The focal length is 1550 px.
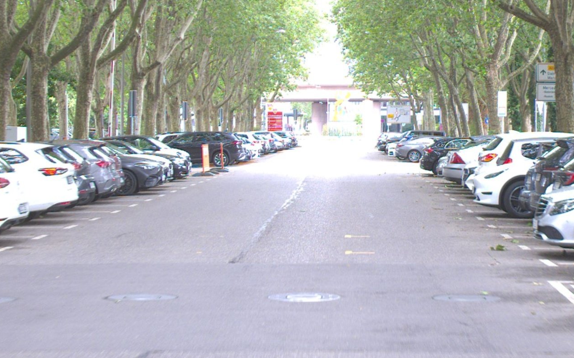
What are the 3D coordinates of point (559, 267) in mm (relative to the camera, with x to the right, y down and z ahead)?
(3142, 1019, 17843)

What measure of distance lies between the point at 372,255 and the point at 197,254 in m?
2.25

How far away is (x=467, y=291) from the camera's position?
15198 mm

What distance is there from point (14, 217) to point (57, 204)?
5.10 metres

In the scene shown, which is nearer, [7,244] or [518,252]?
[518,252]

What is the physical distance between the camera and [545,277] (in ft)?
54.3

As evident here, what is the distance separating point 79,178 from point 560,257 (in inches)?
413

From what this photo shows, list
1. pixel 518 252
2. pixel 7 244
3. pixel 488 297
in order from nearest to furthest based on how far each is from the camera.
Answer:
pixel 488 297 < pixel 518 252 < pixel 7 244

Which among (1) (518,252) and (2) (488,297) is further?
(1) (518,252)

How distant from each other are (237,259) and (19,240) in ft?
16.2

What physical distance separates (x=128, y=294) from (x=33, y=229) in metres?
10.7

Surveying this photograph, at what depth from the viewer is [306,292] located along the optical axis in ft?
49.4

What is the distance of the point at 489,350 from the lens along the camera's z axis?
35.8 ft

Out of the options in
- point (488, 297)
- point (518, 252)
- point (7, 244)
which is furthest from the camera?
point (7, 244)

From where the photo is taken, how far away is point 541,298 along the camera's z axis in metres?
14.6

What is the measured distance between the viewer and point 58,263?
1861cm

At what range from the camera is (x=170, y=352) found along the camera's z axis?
10.8 metres

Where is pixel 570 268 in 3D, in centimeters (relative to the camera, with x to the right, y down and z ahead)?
(328, 103, 1793)

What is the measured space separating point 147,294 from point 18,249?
631cm

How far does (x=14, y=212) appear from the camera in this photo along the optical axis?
71.0 ft

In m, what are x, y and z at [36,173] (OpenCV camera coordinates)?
(-4.27, -0.10, 26.67)

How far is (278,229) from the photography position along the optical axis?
24.8 meters
